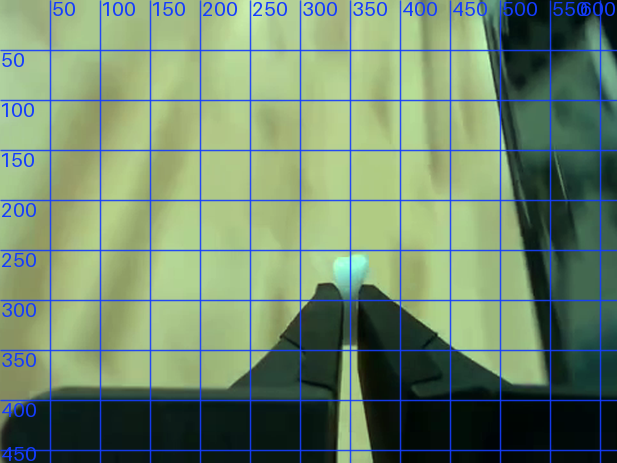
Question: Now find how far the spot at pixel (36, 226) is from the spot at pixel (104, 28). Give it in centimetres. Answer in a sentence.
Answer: The distance separating the spot at pixel (104, 28) and the spot at pixel (36, 226) is roughly 21.8 centimetres.

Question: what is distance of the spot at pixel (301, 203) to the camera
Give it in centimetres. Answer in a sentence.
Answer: The scene depth at the spot at pixel (301, 203) is 35.3 centimetres.

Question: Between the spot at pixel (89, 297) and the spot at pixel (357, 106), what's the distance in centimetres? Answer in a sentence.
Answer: A straight line from the spot at pixel (89, 297) to the spot at pixel (357, 106) would be 30.8 centimetres long.

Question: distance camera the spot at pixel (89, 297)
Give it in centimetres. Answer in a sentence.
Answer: The estimated depth of the spot at pixel (89, 297) from the camera is 27.1 centimetres.

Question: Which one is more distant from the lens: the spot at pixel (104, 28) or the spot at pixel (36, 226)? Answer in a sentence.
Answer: Between the spot at pixel (36, 226) and the spot at pixel (104, 28), the one that lies farther from the camera is the spot at pixel (104, 28).

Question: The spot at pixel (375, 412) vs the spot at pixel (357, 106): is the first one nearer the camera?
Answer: Yes

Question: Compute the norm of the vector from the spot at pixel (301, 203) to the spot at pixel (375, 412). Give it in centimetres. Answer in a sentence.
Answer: The vector from the spot at pixel (301, 203) to the spot at pixel (375, 412) has a length of 28.2 centimetres.

